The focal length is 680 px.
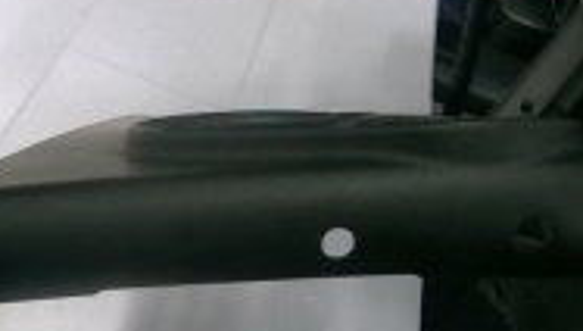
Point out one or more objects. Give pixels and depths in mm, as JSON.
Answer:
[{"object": "case", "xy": [269, 220], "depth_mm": 77}]

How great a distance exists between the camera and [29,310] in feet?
0.773

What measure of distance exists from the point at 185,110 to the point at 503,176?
0.270 m

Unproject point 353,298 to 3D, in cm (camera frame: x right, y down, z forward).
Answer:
(2.6, 5.8, 30.0)

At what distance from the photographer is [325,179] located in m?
0.080

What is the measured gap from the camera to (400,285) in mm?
316

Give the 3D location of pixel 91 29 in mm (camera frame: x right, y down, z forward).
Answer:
(-107, -72, 355)

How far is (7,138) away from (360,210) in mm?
246

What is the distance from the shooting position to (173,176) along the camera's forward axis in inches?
3.14

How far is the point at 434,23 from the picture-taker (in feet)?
1.589

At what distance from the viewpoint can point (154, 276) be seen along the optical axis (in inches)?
3.07

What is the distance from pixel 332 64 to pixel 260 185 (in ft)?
1.115

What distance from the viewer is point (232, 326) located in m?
0.266

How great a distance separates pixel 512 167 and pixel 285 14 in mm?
360

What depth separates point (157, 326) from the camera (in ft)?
0.829
